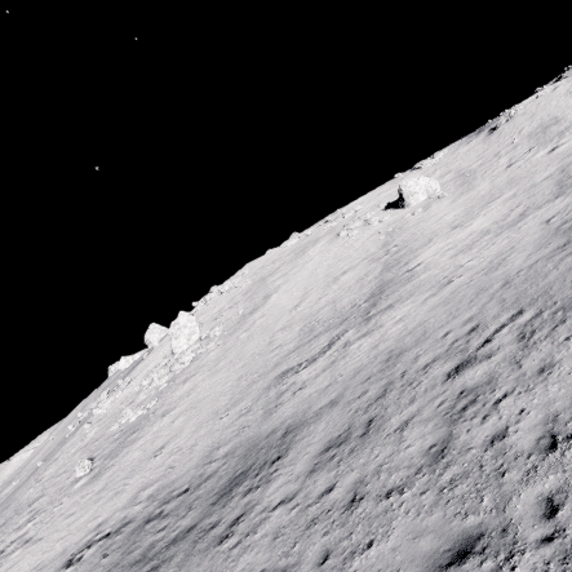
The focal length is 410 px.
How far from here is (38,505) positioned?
27.4 metres

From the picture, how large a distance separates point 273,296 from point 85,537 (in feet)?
68.9

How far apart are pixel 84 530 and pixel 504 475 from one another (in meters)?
18.9

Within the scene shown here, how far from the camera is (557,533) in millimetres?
5475

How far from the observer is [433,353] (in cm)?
1284

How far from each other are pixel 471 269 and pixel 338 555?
1311 centimetres

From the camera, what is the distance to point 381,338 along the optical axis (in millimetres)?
16824

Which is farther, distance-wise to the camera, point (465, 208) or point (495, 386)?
point (465, 208)

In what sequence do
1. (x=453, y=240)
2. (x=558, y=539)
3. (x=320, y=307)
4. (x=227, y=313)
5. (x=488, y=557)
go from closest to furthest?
(x=558, y=539) < (x=488, y=557) < (x=453, y=240) < (x=320, y=307) < (x=227, y=313)

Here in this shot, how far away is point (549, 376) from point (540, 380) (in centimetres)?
18

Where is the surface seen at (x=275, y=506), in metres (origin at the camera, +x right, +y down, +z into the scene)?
(-0.27, 5.65, 10.67)

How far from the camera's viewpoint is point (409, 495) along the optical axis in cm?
792

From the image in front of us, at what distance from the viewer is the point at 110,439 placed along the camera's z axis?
97.0 feet

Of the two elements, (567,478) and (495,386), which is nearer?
(567,478)

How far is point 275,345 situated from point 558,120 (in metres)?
28.4

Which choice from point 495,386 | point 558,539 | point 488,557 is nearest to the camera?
point 558,539

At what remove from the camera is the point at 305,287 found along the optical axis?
3189 cm

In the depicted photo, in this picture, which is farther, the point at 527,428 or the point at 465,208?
the point at 465,208

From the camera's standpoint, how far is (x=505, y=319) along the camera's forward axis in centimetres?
1181

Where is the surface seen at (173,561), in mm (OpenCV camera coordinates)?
(-3105, 7596, 11520)

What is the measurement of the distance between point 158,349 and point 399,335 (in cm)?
3429

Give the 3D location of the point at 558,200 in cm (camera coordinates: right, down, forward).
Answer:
(1198, -374, 1817)

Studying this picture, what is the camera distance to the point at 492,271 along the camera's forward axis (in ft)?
51.4
